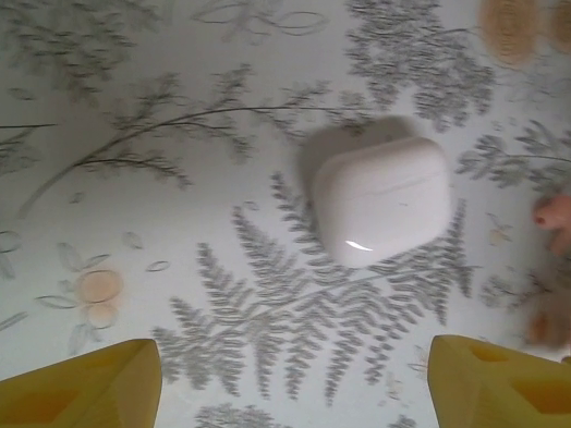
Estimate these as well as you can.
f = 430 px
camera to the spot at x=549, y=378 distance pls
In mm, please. ~70mm
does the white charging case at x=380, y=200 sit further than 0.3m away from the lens nope
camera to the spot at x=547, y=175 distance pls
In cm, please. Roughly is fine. ~22cm
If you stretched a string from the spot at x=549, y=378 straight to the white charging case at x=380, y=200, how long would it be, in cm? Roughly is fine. ~9cm
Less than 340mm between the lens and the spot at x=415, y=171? yep
